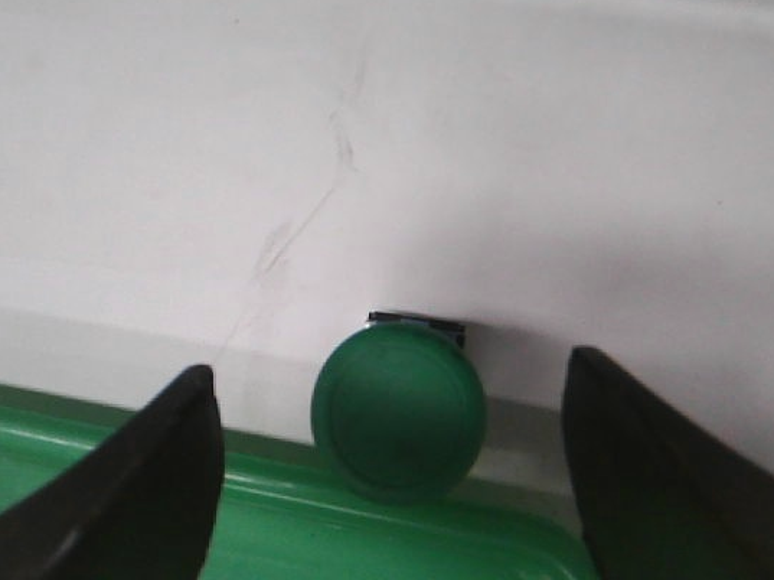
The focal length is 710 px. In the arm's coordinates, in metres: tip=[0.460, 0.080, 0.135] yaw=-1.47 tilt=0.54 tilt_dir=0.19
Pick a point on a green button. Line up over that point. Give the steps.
Green button: pixel (397, 398)
Going straight down, the gripper lands at: (411, 396)
Gap right in the image ≈ -0.003 m
Gap up in the image ≈ -0.001 m
Image right, in the arm's axes = (cos(yaw), sin(yaw)) = (cos(-1.47), sin(-1.47)) = (0.101, -0.995)
Image up, in the arm's axes = (-sin(yaw), cos(yaw)) = (0.995, 0.101)
Move = gap right * image right + gap up * image up = -0.003 * (0.101, -0.995) + (-0.001) * (0.995, 0.101) = (-0.001, 0.003) m
New position = tip + move = (0.460, 0.080) + (-0.001, 0.003) = (0.459, 0.083) m
Distance to move = sqrt((-0.001)^2 + 0.003^2) = 0.003 m
Lined up to begin with (within 0.02 m)? 0.003 < 0.02, so yes
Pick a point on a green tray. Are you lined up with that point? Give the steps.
Green tray: pixel (288, 521)
Going straight down, the gripper lands at: (411, 396)
Gap right in the image ≈ -0.042 m
Gap up in the image ≈ -0.042 m
Image right, in the arm's axes = (cos(yaw), sin(yaw)) = (cos(-1.47), sin(-1.47)) = (0.101, -0.995)
Image up, in the arm's axes = (-sin(yaw), cos(yaw)) = (0.995, 0.101)
Move = gap right * image right + gap up * image up = -0.042 * (0.101, -0.995) + (-0.042) * (0.995, 0.101) = (-0.046, 0.038) m
New position = tip + move = (0.460, 0.080) + (-0.046, 0.038) = (0.414, 0.118) m
Distance to move = sqrt((-0.046)^2 + 0.038^2) = 0.060 m
Lined up (within 0.02 m)? 0.060 >= 0.02, so no
